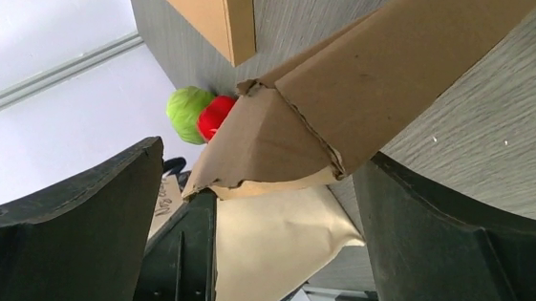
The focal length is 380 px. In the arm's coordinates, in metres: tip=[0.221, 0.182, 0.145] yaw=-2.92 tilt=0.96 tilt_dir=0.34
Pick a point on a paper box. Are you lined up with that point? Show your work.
Paper box: at (305, 123)
Going straight down, the gripper lands at: (464, 22)
Offset right in the image ≈ 0.016 m (measured parallel to the ground, though from here the point appears left of the landing spot)
Offset up in the image ≈ 0.035 m (measured parallel to the ground, though from here the point appears below the landing spot)
Image right, in the arm's axes = (cos(yaw), sin(yaw)) = (cos(-2.92), sin(-2.92)) = (-0.976, -0.220)
Image up, in the arm's axes = (-sin(yaw), cos(yaw)) = (0.220, -0.976)
Move = offset right × image right + offset up × image up = 0.016 × (-0.976, -0.220) + 0.035 × (0.220, -0.976) = (-0.008, -0.038) m
Target = tip + move = (0.221, 0.182) + (-0.008, -0.038) = (0.213, 0.144) m
Distance to move = √((-0.008)² + (-0.038)²) = 0.039 m
Lined up (within 0.02 m)? 0.039 ≥ 0.02, so no
